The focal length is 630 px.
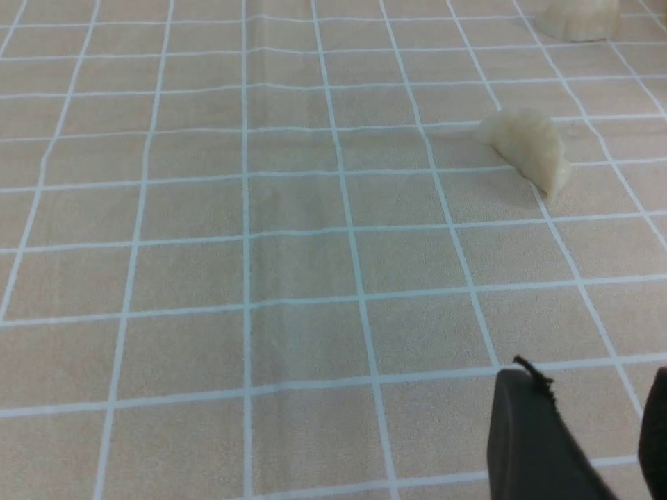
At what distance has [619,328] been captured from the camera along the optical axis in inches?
9.95

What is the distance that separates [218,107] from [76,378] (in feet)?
0.572

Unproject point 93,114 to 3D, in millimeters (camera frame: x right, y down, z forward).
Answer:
(-125, -71, 334)

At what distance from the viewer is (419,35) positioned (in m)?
0.416

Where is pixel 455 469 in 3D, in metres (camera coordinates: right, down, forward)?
(0.041, 0.073, 0.208)

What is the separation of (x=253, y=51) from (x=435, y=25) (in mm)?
128

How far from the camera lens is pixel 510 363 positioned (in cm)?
23.8

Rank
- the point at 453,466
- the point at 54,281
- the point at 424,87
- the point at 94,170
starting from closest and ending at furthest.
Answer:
the point at 453,466, the point at 54,281, the point at 94,170, the point at 424,87

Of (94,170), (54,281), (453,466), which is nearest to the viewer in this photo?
(453,466)

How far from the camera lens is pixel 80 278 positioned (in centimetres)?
25.7

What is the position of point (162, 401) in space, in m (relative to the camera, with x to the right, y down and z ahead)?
(-0.059, 0.053, 0.220)

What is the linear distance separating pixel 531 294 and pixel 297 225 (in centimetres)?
10.7

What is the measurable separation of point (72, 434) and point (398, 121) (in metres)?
0.225

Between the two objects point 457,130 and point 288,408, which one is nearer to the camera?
point 288,408

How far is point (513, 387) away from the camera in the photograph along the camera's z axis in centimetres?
10.5

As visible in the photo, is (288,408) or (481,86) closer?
(288,408)

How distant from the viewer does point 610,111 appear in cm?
36.4

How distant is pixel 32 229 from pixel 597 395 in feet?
0.785

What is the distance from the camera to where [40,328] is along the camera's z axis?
239 millimetres

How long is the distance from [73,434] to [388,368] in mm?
111

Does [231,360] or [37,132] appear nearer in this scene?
[231,360]

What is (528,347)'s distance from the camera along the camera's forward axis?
24.4cm

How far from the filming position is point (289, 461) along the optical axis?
207 mm
